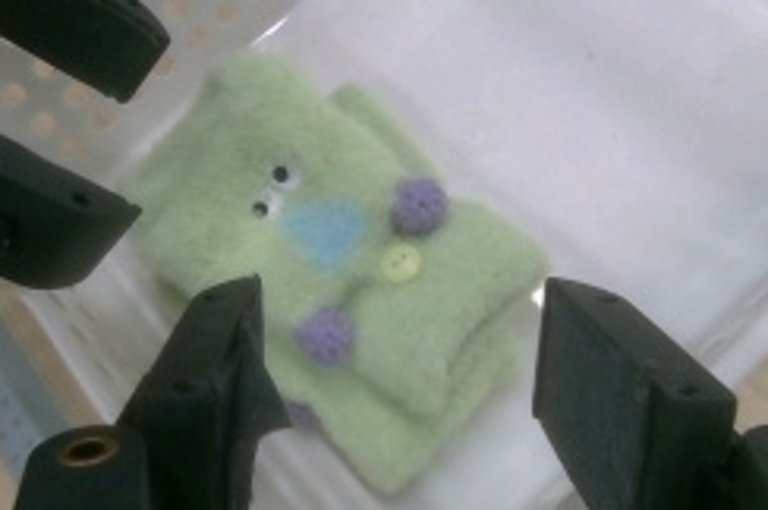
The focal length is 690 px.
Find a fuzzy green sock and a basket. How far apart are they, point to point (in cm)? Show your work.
Fuzzy green sock: pixel (288, 190), depth ≈ 19.4 cm
Basket: pixel (700, 80), depth ≈ 22.4 cm
Difference across the image ≈ 13.9 cm
Depth difference = 22.4 - 19.4 = 3.0 cm
Straight-line distance = √(difference across the image² + depth difference²) = √(13.9² + 3.0²) = 14.2 cm
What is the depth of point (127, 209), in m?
0.12
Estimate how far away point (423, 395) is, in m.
0.18
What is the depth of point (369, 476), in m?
0.20
